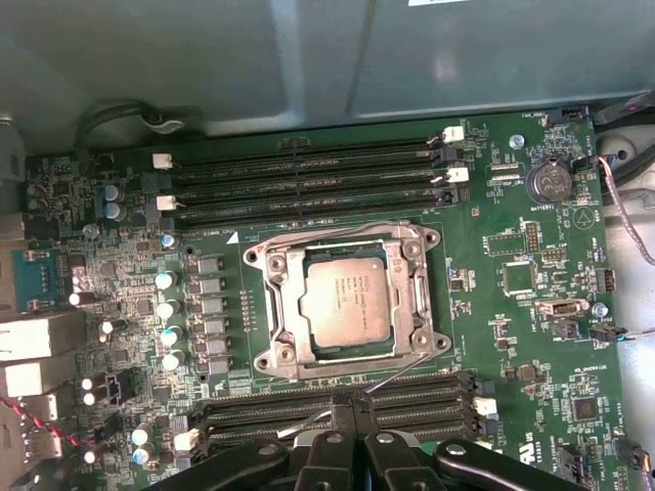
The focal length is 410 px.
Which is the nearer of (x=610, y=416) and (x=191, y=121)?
(x=191, y=121)

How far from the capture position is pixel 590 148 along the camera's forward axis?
0.716ft

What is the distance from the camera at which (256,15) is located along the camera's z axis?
0.12 m

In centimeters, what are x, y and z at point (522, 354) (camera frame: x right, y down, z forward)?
(10.4, 5.6, 21.5)

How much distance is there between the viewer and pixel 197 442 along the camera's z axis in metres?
0.20

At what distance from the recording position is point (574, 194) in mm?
218

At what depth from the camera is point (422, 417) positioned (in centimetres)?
20.8

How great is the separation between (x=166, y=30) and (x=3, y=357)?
6.26 inches

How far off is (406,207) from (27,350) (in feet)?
0.63

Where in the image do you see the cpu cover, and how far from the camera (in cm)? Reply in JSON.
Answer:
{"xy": [278, 308], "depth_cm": 20.6}

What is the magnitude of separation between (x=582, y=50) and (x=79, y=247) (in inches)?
9.76

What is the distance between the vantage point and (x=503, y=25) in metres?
0.13

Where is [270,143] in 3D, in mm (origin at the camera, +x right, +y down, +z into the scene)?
(-30, -56, 212)

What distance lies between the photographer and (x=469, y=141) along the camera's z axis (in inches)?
8.51

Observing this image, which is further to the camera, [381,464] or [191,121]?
[191,121]

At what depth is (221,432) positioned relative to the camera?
20.5 centimetres

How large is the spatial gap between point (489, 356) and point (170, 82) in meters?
0.20

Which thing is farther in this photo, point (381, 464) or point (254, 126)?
point (254, 126)
